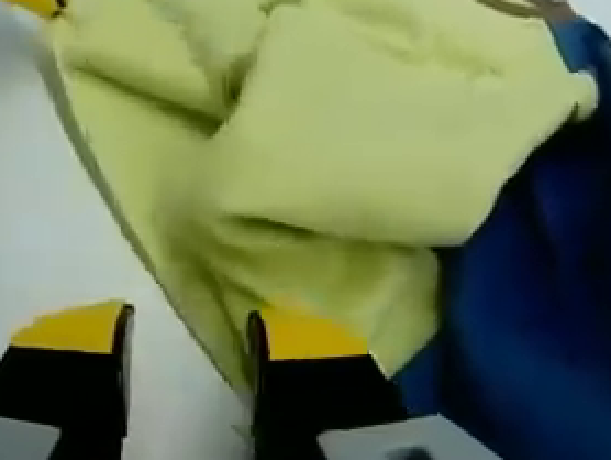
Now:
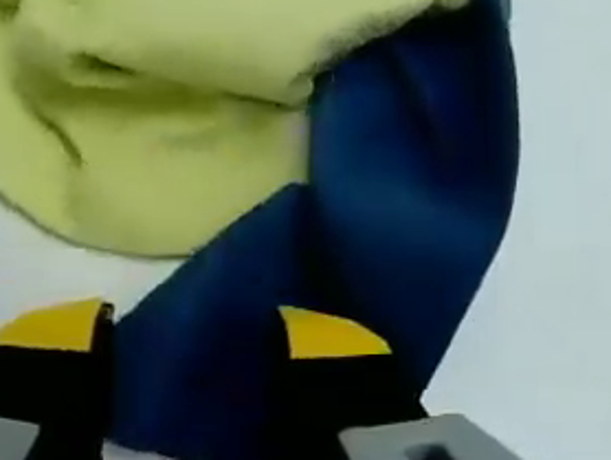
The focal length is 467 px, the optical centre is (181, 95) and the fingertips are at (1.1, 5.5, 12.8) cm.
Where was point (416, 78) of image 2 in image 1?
[545, 206]
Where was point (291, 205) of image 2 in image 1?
[432, 369]
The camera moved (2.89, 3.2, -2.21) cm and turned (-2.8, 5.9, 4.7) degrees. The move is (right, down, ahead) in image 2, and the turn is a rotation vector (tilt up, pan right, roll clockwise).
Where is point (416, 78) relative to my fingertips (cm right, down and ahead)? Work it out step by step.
In image 1: (545, 206)
Lens distortion: too large to triangulate
Depth by eye: about 15.4 cm
Right of the camera: about 8.5 cm
Down from the camera: about -0.6 cm
Offset = (right, down, depth) - fingertips = (8.5, -0.6, 15.4) - (1.1, 5.5, 12.8) = (7.4, -6.1, 2.6) cm
Would closing now pinch that exact spot? no
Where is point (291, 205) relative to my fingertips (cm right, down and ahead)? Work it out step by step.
In image 1: (432, 369)
Lens distortion: too large to triangulate
Depth by eye: about 13.7 cm
Right of the camera = (x - centre x) * depth / focal length = (291 - 181) * 13.7 / 467 = 3.2 cm
Down from the camera = (y - centre y) * depth / focal length = (205 - 95) * 13.7 / 467 = 3.2 cm
Offset = (right, down, depth) - fingertips = (3.2, 3.2, 13.7) - (1.1, 5.5, 12.8) = (2.1, -2.3, 0.9) cm
Would closing now pinch that exact spot? no
